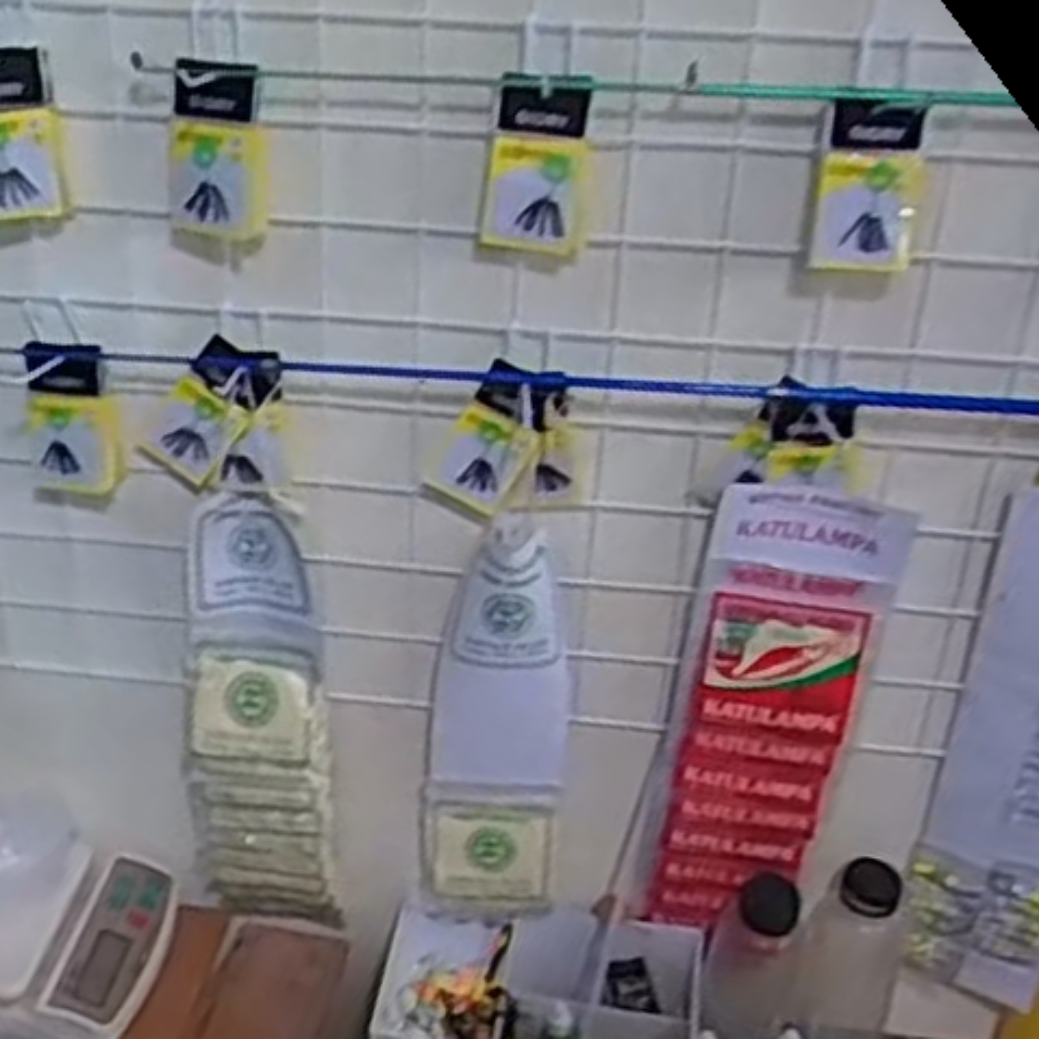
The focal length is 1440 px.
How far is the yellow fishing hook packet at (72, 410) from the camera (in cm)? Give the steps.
Edges: (70, 344), (76, 496)
Real size ≈ 9.7 cm
Size in pixels = √((76 − 70)² + (496 − 344)²) = 152 px
Depth = focal length × real size ÷ size in pixels = 1440 × 9.7 ÷ 152 = 91.9 cm
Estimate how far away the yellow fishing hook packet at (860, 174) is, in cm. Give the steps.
Edges: (881, 100), (859, 272)
Real size ≈ 9.0 cm
Size in pixels = √((881 − 859)² + (272 − 100)²) = 173 px
Depth = focal length × real size ÷ size in pixels = 1440 × 9.0 ÷ 173 = 74.9 cm
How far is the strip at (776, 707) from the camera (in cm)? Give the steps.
Edges: (807, 487), (707, 927)
Real size ≈ 29.9 cm
Size in pixels = √((807 − 707)² + (927 − 487)²) = 451 px
Depth = focal length × real size ÷ size in pixels = 1440 × 29.9 ÷ 451 = 95.5 cm
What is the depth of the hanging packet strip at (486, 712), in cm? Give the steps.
Edges: (519, 514), (481, 912)
Real size ≈ 27.5 cm
Size in pixels = √((519 − 481)² + (912 − 514)²) = 400 px
Depth = focal length × real size ÷ size in pixels = 1440 × 27.5 ÷ 400 = 99.0 cm
